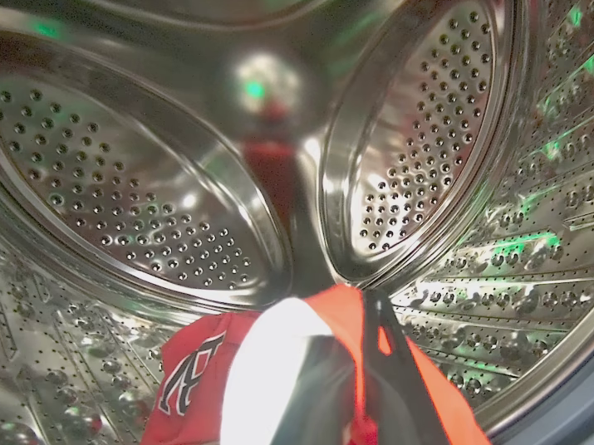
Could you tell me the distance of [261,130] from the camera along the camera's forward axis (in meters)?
0.36

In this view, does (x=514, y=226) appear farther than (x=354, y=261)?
No

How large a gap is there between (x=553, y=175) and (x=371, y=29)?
0.18 m

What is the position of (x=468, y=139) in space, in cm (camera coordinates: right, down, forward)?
(16.4, -8.2, 37.8)

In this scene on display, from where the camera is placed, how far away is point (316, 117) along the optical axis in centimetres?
35.4

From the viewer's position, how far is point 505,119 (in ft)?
1.21

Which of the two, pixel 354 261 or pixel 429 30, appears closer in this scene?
pixel 429 30

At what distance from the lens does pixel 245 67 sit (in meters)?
0.33

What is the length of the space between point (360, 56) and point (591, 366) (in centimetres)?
27.4

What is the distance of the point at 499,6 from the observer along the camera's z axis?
31.4 cm

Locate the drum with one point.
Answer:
[88,173]

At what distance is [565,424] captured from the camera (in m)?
0.17

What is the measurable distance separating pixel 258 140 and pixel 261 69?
5.9 centimetres

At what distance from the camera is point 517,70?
0.33 m

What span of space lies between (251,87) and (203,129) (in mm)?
55

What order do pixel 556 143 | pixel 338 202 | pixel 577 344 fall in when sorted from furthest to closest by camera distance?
pixel 338 202 > pixel 556 143 > pixel 577 344

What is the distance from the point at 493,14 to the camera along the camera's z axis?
1.050 feet

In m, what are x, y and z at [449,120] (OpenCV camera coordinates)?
(0.141, -0.097, 0.369)
